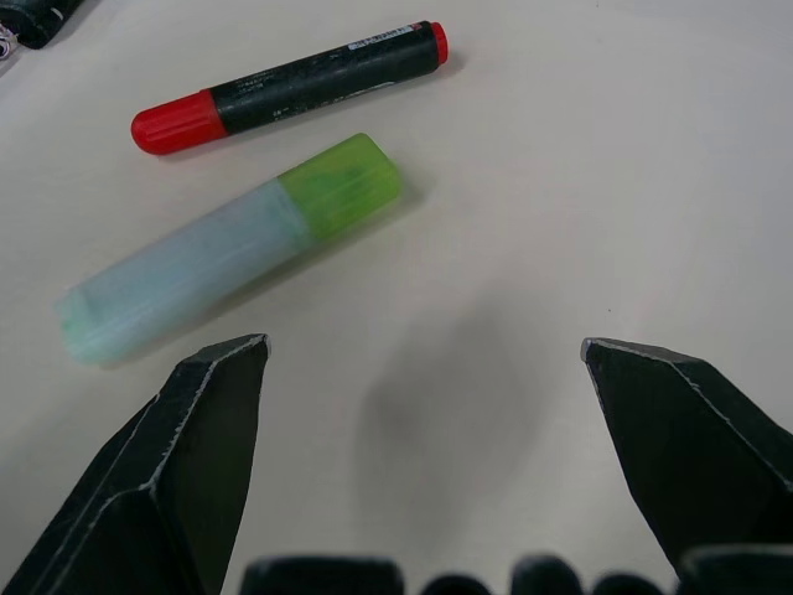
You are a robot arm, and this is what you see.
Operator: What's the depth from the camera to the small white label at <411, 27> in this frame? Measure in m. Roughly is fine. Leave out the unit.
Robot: 0.19
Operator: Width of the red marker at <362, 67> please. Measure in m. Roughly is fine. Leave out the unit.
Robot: 0.02
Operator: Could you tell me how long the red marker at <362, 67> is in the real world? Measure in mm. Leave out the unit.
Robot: 123
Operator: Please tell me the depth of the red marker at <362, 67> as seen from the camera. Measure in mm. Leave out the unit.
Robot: 184
